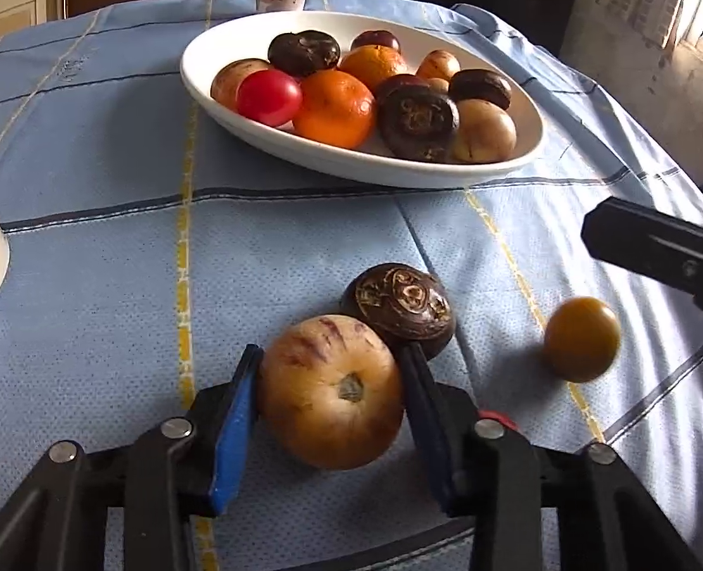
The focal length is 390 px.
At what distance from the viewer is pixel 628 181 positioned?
0.269 metres

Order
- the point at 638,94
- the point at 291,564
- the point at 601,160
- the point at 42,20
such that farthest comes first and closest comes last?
the point at 638,94, the point at 42,20, the point at 601,160, the point at 291,564

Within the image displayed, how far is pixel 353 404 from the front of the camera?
10.3 centimetres

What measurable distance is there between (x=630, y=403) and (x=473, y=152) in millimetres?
162

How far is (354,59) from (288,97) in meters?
0.085

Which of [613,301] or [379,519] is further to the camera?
[613,301]

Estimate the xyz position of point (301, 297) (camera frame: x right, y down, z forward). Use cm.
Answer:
(-2.0, 0.5, 15.5)

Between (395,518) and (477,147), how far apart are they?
7.38 inches

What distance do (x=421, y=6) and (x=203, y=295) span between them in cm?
57.6

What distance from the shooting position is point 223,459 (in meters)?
0.075

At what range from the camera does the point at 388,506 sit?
0.114m

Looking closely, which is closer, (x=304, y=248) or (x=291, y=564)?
(x=291, y=564)

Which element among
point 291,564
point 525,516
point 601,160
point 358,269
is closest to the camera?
point 525,516

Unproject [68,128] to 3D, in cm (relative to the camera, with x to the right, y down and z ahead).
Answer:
(-19.0, -10.3, 19.6)

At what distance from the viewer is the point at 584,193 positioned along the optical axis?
0.837 ft

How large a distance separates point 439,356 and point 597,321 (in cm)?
6.7

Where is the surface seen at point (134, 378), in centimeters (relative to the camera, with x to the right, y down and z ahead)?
(-7.7, 3.5, 12.2)

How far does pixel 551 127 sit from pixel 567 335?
0.874 feet

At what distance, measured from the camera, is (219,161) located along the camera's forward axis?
0.195 m

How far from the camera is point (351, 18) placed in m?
0.308

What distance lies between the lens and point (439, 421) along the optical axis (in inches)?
3.35

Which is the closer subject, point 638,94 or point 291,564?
point 291,564

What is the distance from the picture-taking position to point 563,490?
0.222 ft
